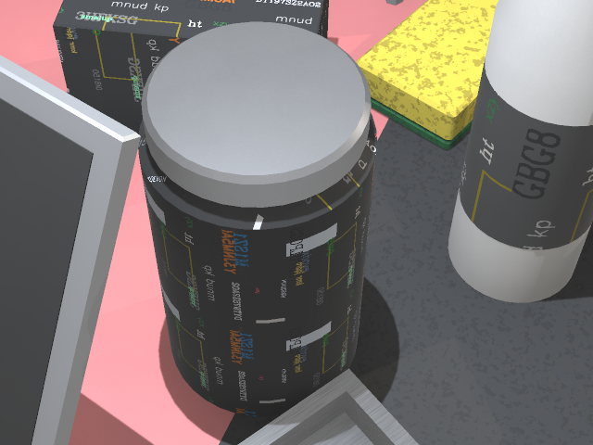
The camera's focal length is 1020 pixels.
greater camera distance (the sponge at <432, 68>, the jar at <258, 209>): the sponge
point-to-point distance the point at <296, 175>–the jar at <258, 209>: 19 millimeters
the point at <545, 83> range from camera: 362 millimeters
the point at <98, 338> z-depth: 451 millimeters
